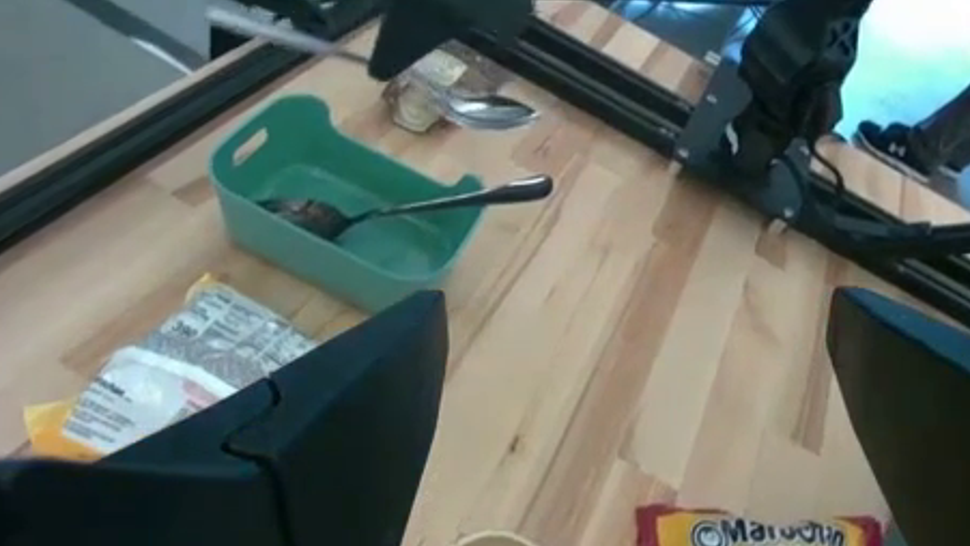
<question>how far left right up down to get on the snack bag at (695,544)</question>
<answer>1.9 inches right, then 9.8 inches down</answer>
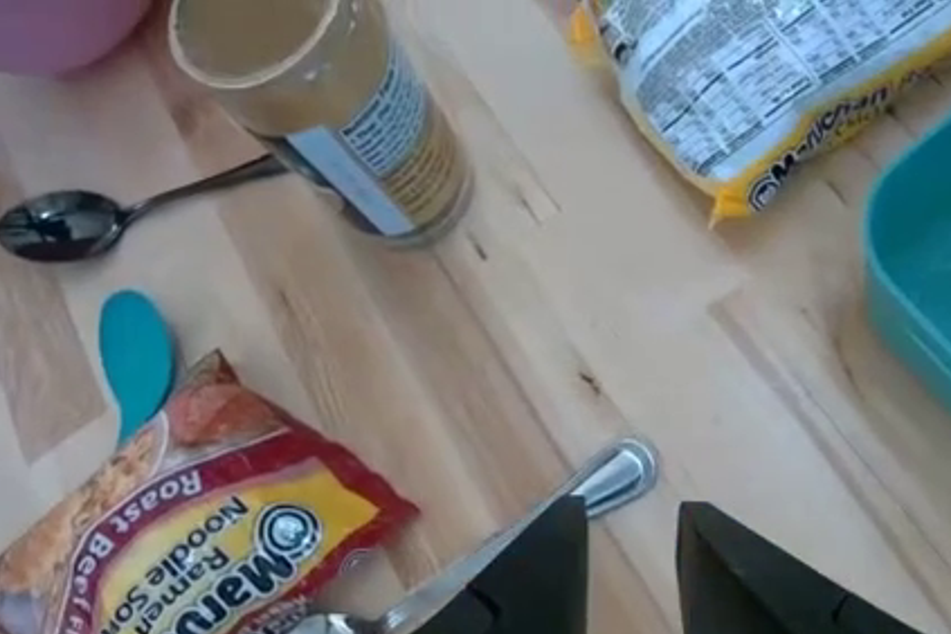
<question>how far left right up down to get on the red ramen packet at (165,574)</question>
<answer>5.8 inches left, then 3.3 inches down</answer>
